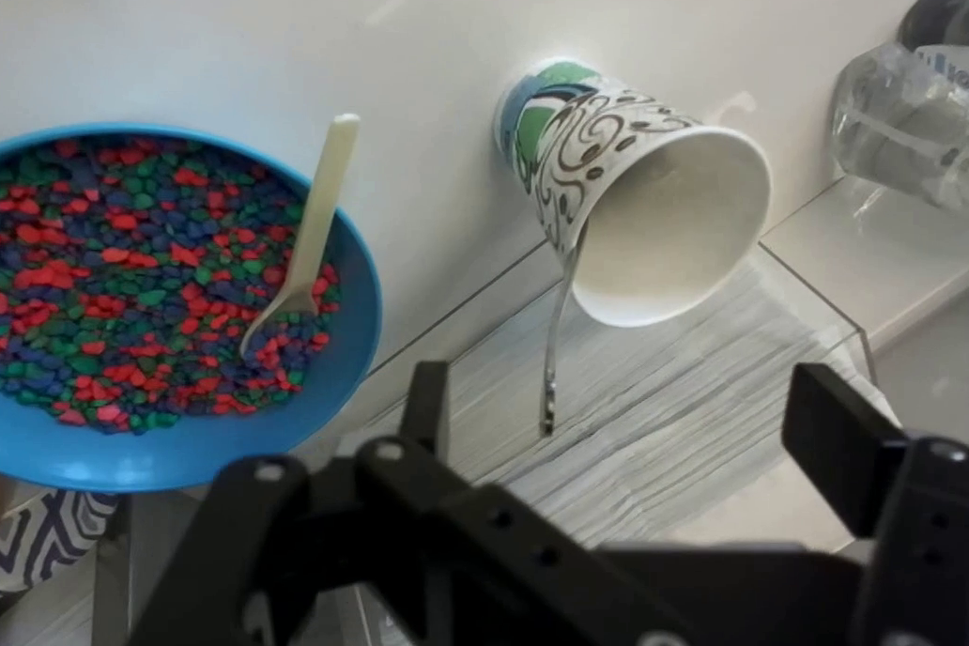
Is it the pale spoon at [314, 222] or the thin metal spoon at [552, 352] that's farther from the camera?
The thin metal spoon
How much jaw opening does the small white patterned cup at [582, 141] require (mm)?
112 mm
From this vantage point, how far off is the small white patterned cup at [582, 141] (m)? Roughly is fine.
0.26 m
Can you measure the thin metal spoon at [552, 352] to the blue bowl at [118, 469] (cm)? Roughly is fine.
22 cm
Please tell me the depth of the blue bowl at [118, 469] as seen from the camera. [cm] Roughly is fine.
31 cm
